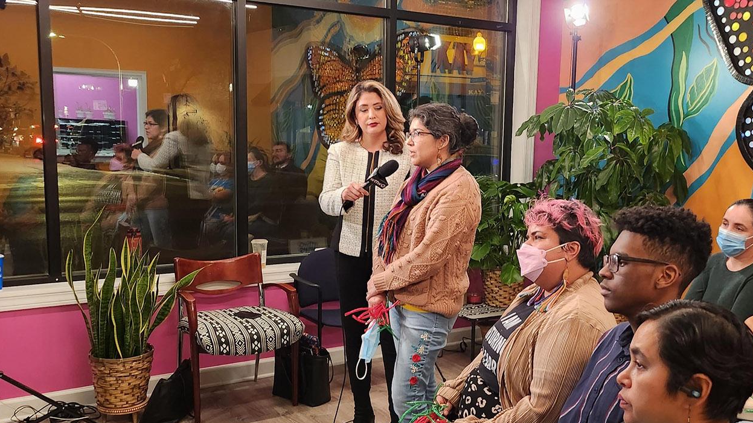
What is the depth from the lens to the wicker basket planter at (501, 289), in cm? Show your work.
Edge pixels: (483, 286), (524, 286)
Real size across the view: about 27.3 cm
Size in pixels = 524 - 483 = 41 px
Focal length: about 800 px
Depth = focal length * real size / size in pixels = 800 * 27.3 / 41 = 532.7 cm
